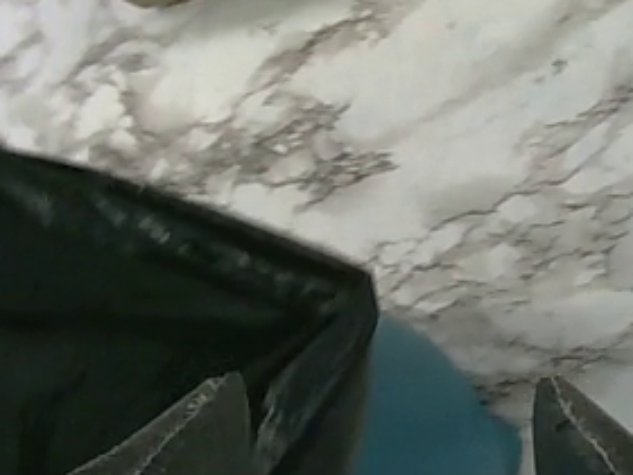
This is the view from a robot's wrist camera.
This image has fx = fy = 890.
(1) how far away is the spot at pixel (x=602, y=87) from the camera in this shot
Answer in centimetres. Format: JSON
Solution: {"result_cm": 41.2}
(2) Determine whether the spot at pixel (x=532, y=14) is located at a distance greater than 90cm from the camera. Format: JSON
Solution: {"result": false}
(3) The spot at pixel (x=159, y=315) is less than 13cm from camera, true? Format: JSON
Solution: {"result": false}
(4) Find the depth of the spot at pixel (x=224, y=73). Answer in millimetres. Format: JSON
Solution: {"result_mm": 602}
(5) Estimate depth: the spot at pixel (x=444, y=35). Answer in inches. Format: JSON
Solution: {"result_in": 19.1}
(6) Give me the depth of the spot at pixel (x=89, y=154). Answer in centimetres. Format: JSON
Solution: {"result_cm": 68.3}
